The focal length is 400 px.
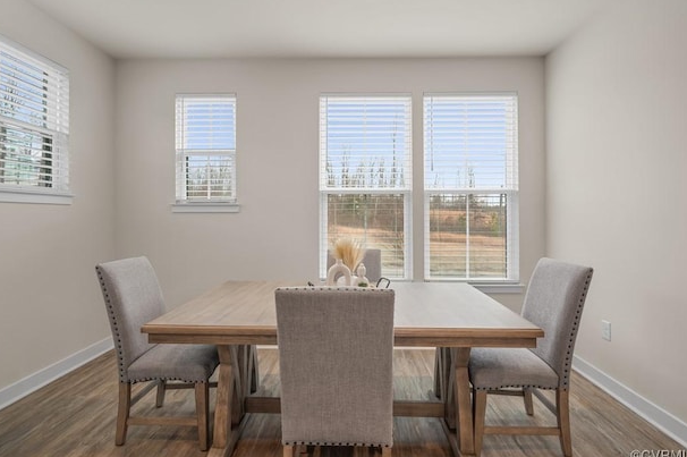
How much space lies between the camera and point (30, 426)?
2.28 meters

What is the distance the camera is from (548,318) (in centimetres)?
209

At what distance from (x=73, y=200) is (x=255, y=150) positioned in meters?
1.56

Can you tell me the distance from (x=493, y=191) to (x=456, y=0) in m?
1.72

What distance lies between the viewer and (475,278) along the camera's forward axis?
3.82 m

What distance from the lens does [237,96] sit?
377 centimetres

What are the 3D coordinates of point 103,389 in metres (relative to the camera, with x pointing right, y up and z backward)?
(-1.69, -1.13, -2.80)

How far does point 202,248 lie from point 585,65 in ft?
11.8

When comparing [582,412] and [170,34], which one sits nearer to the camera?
[582,412]

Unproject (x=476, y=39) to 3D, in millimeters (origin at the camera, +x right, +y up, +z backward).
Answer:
(1113, 1583, -3358)

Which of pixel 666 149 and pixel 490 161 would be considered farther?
pixel 490 161

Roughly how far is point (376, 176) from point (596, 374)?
7.76 feet

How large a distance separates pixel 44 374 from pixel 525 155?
4329 millimetres

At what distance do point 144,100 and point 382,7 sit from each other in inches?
94.0

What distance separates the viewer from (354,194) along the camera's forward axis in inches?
151

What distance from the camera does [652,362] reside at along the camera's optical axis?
2.44 m

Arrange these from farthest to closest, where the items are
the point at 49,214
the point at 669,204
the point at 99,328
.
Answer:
the point at 99,328 > the point at 49,214 > the point at 669,204

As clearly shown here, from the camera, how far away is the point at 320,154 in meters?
3.79

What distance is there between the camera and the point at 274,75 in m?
3.77

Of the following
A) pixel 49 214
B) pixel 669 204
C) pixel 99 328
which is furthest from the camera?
pixel 99 328

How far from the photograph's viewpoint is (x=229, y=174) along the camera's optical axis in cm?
381

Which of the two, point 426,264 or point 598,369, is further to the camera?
point 426,264

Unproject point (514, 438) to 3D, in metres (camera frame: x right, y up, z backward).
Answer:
(0.93, -1.14, -2.19)
